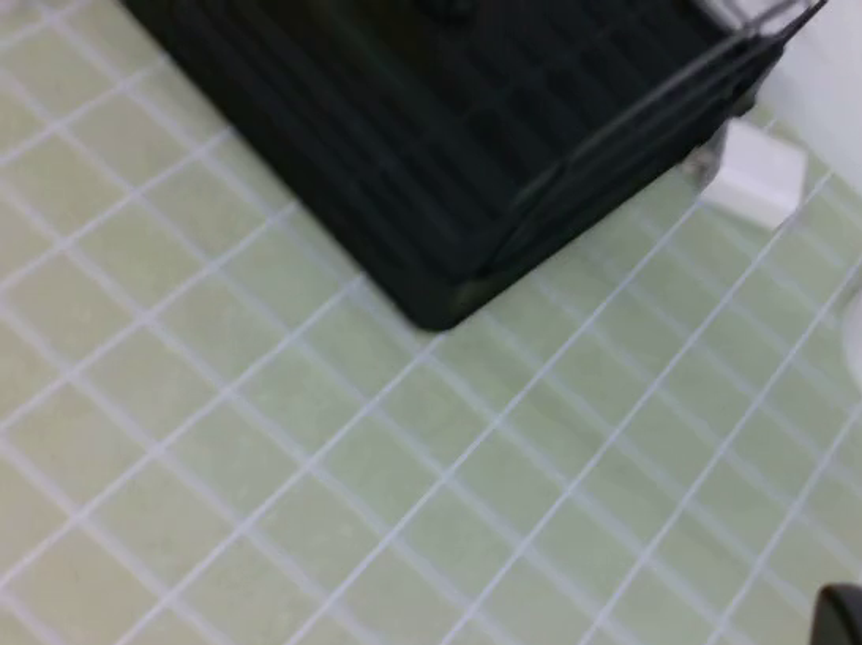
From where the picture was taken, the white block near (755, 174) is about 56.6 cm away.
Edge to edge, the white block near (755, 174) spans 5.8 cm.
